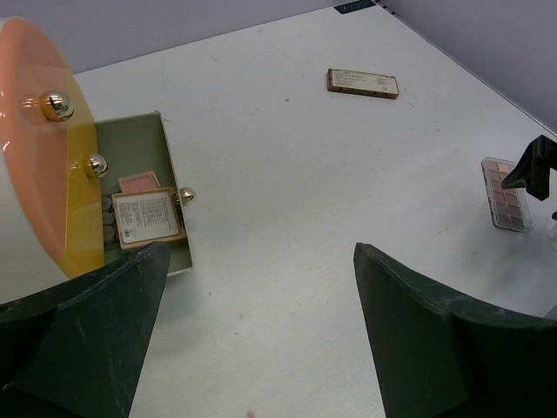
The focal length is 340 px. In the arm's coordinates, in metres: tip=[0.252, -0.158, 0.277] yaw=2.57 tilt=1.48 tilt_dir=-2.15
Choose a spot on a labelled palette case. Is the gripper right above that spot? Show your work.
Labelled palette case: pixel (148, 219)
Where the gripper would land: (239, 365)
Gap right in the image: about -0.113 m
Gap up in the image: about 0.138 m
Image right, in the arm's axes = (cos(yaw), sin(yaw)) = (cos(2.57), sin(2.57)) = (-0.841, 0.541)
Image up, in the arm's axes = (-sin(yaw), cos(yaw)) = (-0.541, -0.841)
Move = gap right * image right + gap up * image up = -0.113 * (-0.841, 0.541) + 0.138 * (-0.541, -0.841) = (0.020, -0.177) m
Goal = tip + move = (0.252, -0.158) + (0.020, -0.177) = (0.272, -0.335) m
Distance to move = sqrt(0.020^2 + (-0.177)^2) = 0.178 m
Lined up (within 0.02 m)? 0.178 >= 0.02, so no
